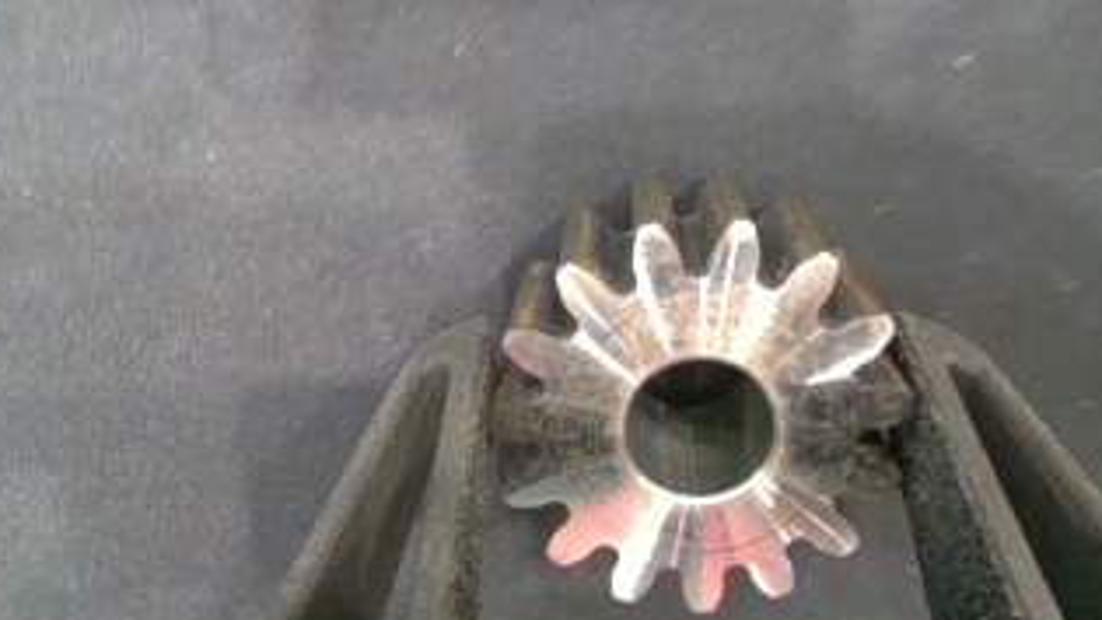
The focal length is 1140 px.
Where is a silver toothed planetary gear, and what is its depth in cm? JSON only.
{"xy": [701, 390], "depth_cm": 12.1}
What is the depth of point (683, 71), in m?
0.126
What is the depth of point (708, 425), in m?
0.121
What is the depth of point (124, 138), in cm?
13.2
